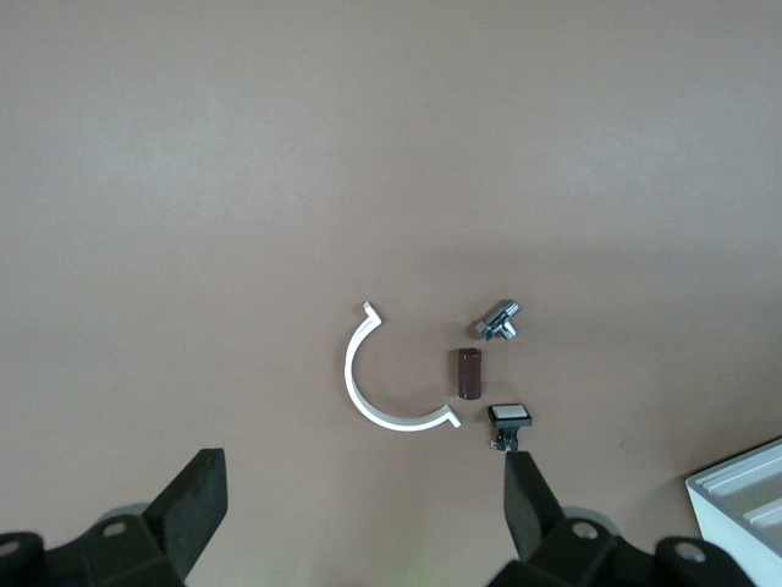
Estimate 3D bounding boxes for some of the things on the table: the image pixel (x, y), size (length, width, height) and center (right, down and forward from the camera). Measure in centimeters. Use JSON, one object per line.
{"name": "dark brown cylinder", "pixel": [469, 360], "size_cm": [6.3, 2.7, 2.2], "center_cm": [10.1, 10.2, 60.9]}
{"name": "white curved plastic part", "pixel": [444, 413], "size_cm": [19.7, 9.2, 1.9], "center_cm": [-0.5, 11.6, 60.5]}

